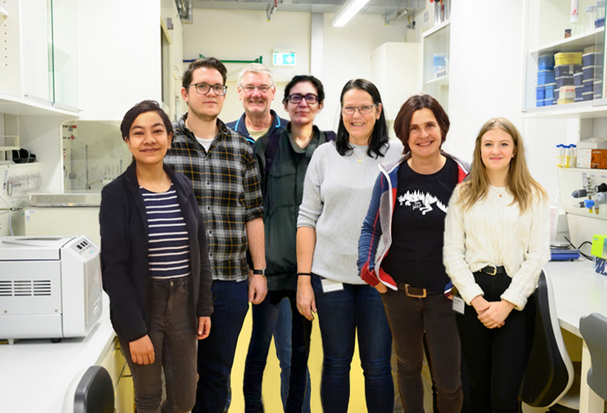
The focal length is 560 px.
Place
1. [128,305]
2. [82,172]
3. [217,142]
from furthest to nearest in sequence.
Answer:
[82,172]
[217,142]
[128,305]

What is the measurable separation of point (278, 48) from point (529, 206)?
5431 millimetres

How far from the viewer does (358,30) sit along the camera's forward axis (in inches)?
262

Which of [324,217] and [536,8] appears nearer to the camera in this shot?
[324,217]

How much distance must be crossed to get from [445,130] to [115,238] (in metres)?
0.91

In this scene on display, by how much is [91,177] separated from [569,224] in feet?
8.77

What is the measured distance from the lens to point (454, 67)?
354cm

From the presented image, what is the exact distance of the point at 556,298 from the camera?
2.03 meters

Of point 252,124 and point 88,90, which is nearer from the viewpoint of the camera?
point 252,124

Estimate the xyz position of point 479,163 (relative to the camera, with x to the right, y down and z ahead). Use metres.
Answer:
(0.46, -0.11, 1.48)

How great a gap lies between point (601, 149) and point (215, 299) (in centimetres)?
201

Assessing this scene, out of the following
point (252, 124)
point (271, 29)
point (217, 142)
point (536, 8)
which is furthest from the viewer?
point (271, 29)

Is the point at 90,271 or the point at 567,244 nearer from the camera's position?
the point at 90,271

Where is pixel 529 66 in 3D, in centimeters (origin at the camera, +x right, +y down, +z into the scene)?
(112, -70, 278)

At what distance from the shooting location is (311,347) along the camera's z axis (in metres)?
1.96

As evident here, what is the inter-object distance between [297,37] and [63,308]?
5.42 m

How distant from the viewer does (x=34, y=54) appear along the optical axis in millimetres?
2287

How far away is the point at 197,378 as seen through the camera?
169 centimetres

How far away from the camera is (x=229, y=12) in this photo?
21.2 ft

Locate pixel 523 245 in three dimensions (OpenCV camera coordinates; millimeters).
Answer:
(571, 100, 1453)

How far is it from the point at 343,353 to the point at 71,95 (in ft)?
6.15

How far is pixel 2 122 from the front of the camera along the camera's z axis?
2666mm

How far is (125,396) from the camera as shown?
62.6 inches
